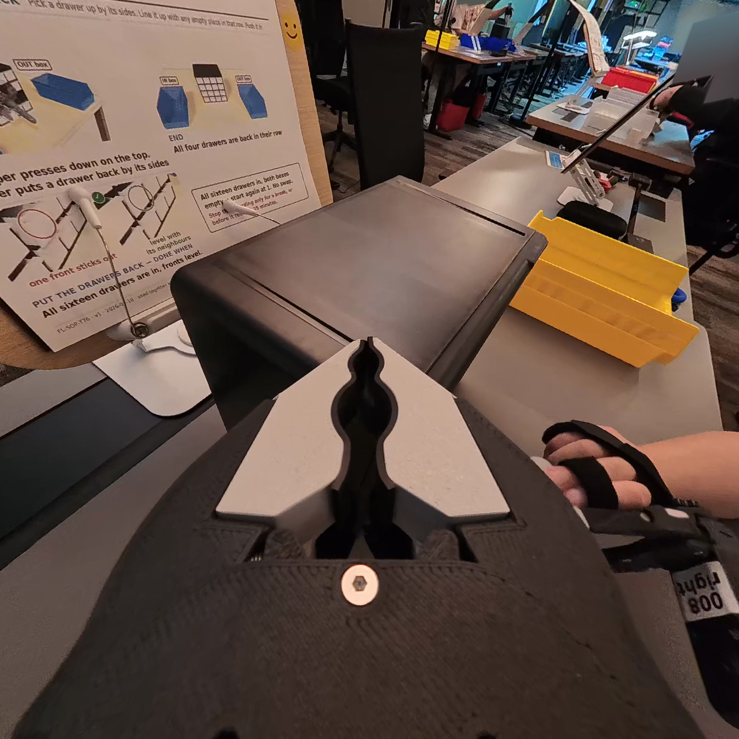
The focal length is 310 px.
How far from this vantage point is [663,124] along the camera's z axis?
1.836 m

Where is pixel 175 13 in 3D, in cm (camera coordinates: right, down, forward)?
(-13.4, -24.6, 21.4)

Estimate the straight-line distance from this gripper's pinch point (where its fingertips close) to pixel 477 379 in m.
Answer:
0.336

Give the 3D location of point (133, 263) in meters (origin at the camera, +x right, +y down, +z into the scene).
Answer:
(-0.176, -0.079, 0.231)

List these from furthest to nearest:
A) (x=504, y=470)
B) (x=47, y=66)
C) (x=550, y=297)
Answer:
(x=550, y=297)
(x=47, y=66)
(x=504, y=470)

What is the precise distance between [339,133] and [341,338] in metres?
3.213

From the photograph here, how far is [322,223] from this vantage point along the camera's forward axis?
227mm

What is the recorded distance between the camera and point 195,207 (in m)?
0.258

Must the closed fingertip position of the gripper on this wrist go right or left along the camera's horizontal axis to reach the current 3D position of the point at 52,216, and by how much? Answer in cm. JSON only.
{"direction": "left", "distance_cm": 19.7}

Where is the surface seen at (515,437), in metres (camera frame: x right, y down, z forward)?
(0.186, 0.086, 0.395)

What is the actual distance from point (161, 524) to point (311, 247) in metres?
0.182

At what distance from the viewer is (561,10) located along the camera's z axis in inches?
190.06

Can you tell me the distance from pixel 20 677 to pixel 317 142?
508 mm

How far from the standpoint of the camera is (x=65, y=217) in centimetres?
19.8

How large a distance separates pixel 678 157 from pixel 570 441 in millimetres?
1923

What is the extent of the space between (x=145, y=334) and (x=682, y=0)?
8153mm

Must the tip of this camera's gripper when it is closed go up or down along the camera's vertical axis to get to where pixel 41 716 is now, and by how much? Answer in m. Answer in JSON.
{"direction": "down", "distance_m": 0.061}

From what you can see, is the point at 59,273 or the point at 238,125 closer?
the point at 59,273

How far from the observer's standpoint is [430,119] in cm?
372.0

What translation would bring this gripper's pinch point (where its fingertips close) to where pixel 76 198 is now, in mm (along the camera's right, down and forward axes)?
(-186, -94, 44)

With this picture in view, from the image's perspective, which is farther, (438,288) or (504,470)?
(438,288)

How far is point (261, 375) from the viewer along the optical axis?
18.1 centimetres

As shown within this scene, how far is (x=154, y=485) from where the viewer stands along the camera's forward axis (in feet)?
0.968

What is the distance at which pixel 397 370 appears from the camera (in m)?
0.109

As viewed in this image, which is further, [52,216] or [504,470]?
[52,216]

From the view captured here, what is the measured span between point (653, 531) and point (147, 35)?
453 mm

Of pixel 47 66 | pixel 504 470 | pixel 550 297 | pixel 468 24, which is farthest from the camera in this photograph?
pixel 468 24
